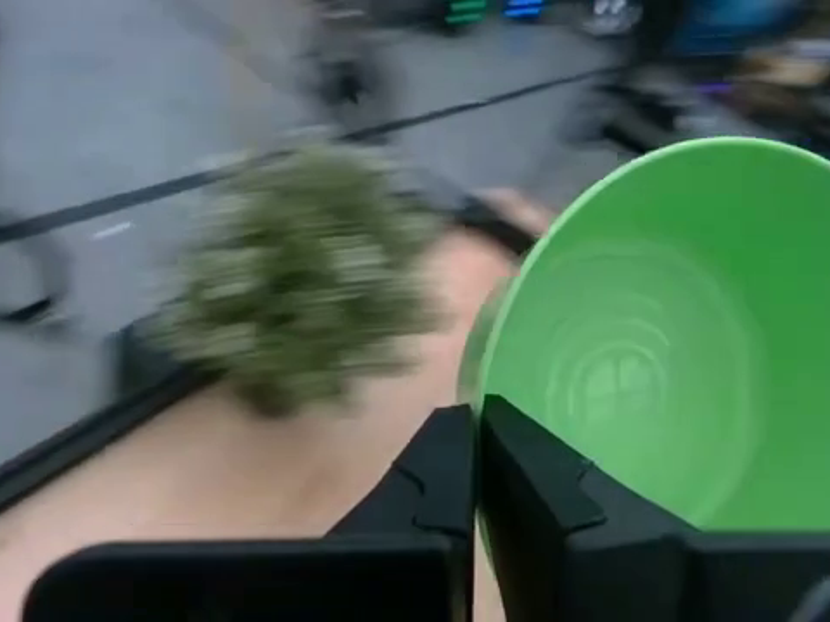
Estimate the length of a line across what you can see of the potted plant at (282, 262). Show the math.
Actual span ≈ 13.9 cm
Edges: (210, 216), (401, 338)
Apparent span = √((401 - 210)² + (338 - 216)²) = 227 px
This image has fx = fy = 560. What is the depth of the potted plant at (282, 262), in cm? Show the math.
Depth = focal length × actual span / apparent span = 560 × 13.9 / 227 = 34.3 cm
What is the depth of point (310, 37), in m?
3.163
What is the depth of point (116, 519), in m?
0.391
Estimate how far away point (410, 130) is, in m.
2.761
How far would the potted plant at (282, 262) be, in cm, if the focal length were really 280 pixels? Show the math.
Depth = focal length × actual span / apparent span = 280 × 13.9 / 227 = 17.1 cm
